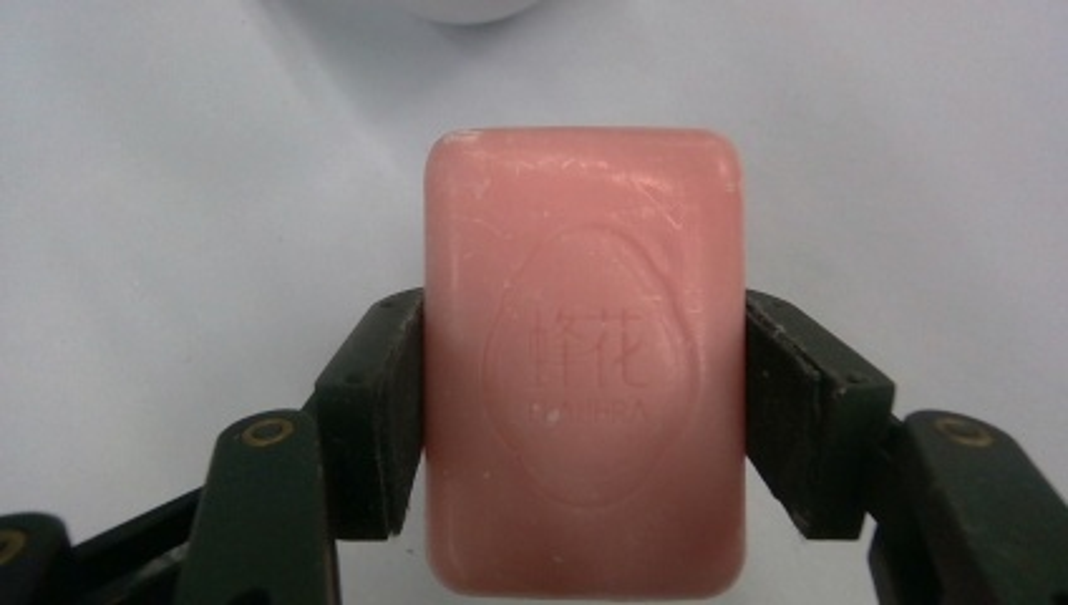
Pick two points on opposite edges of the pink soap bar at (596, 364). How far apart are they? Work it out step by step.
Actual size ≈ 4.6 cm
Edges: (426, 364), (741, 364)
Size in pixels = 741 - 426 = 315 px
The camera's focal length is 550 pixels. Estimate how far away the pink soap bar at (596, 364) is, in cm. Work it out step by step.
Distance from the camera = focal length × actual size / size in pixels = 550 × 4.6 / 315 = 8.0 cm
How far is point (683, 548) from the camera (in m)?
0.077
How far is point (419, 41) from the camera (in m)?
0.162
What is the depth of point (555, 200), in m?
0.076
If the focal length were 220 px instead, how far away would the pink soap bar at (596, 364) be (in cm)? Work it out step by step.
Distance from the camera = focal length × actual size / size in pixels = 220 × 4.6 / 315 = 3.2 cm
